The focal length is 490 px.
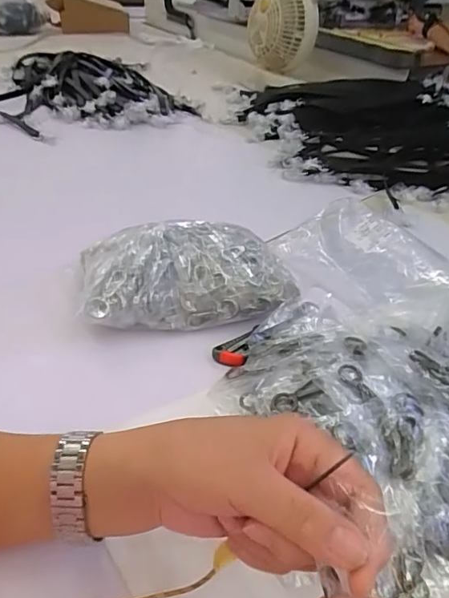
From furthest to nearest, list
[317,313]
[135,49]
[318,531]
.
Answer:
[135,49], [317,313], [318,531]

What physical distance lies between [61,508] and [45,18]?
217.4cm

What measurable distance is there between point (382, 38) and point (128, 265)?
1.482 m

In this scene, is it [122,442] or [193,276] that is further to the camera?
[193,276]

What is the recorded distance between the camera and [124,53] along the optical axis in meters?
1.901

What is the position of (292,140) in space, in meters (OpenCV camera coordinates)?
(0.149, -0.347, 1.078)

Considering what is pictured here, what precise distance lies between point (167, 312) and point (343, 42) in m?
1.449

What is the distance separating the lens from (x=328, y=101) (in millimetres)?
1164

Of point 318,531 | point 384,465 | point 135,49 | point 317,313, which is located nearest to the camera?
point 318,531

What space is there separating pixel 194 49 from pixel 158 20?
0.336 m

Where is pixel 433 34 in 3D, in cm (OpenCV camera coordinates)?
(63.7, -80.7, 150.0)

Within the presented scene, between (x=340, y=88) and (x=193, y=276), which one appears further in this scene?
(x=340, y=88)

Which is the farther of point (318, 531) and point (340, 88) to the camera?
point (340, 88)

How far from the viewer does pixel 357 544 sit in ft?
0.762

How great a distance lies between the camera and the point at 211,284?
54.6cm

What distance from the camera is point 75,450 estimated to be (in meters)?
0.303

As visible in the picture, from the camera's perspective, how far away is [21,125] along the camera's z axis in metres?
1.102

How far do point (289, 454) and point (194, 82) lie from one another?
4.860ft

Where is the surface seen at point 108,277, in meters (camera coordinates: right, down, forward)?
(-0.122, -0.022, 0.516)

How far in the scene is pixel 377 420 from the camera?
1.306ft

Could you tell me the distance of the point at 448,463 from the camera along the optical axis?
14.45 inches

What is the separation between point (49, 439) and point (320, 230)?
1.558 feet

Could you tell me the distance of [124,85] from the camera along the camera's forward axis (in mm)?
1256
